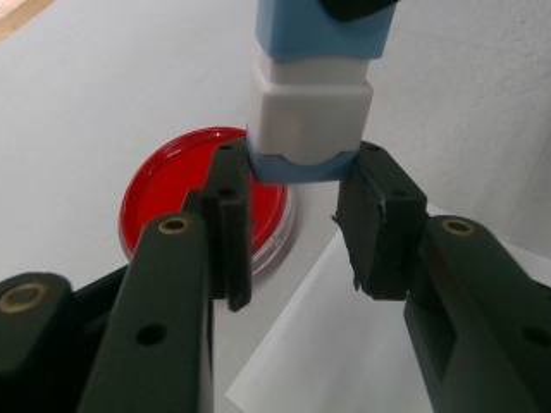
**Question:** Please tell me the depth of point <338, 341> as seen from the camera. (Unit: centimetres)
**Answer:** Approx. 13.4 cm

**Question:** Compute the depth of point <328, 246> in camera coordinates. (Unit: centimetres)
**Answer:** Approx. 15.4 cm

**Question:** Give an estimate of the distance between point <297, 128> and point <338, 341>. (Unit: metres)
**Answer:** Approx. 0.087 m

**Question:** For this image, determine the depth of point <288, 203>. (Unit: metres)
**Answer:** Approx. 0.155 m

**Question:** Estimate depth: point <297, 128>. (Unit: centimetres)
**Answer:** Approx. 7.9 cm

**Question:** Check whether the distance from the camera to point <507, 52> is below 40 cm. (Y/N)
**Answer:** Y

